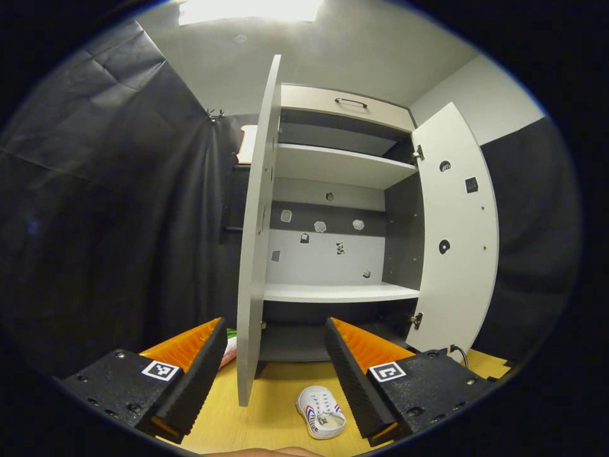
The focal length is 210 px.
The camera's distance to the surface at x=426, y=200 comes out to 52.5 cm.
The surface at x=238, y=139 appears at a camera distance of 102.5 cm.
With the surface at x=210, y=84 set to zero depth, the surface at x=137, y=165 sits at -94.3 cm.
